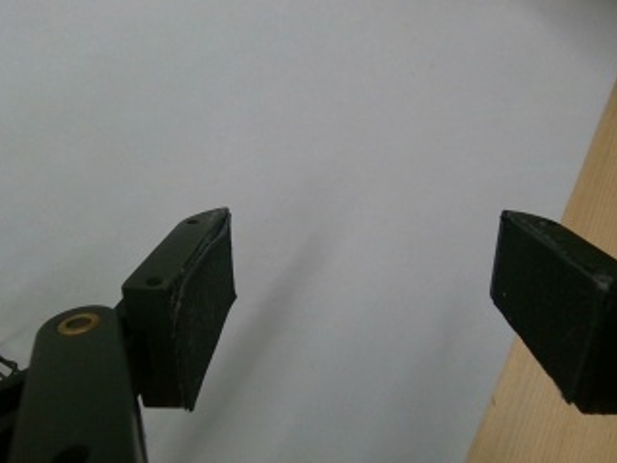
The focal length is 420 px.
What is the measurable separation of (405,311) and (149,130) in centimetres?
13.1

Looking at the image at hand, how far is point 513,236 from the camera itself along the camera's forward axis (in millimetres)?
95

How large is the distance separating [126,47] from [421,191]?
14.9cm

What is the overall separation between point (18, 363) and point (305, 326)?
0.321ft

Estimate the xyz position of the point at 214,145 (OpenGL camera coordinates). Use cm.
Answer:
(-4.0, 3.7, -18.1)

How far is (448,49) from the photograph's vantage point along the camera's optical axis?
23.1 centimetres

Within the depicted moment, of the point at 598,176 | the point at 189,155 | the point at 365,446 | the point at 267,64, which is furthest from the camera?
the point at 598,176

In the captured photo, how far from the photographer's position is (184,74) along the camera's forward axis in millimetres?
190

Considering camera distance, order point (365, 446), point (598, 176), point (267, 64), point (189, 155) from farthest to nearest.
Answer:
point (598, 176)
point (267, 64)
point (189, 155)
point (365, 446)

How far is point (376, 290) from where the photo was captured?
0.17 meters

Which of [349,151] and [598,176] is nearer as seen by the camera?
[349,151]

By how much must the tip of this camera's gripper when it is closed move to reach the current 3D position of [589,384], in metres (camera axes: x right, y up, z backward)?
(0.036, -0.025, 0.039)

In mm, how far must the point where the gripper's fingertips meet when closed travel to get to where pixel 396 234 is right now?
77

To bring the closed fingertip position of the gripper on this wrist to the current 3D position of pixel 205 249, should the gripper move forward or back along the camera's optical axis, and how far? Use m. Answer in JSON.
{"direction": "back", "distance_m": 0.025}

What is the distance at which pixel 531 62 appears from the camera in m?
0.24

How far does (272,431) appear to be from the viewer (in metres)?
0.15

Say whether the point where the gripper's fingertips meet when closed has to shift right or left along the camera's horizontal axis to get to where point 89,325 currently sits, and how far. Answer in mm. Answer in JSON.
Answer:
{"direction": "left", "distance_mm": 50}

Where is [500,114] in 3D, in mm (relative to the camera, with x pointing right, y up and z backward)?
(104, 63, -222)

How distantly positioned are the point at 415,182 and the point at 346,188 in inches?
1.37

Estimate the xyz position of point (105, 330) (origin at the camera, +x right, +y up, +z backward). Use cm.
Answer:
(-3.3, -1.6, -6.8)

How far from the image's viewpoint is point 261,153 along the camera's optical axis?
0.605 feet

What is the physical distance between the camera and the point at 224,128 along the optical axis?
185 millimetres

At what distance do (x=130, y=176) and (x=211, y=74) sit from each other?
6.2 centimetres

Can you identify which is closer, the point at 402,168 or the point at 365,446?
the point at 365,446

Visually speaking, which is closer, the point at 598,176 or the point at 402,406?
the point at 402,406

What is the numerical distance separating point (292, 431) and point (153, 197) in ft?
0.34

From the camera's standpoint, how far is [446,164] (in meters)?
0.20
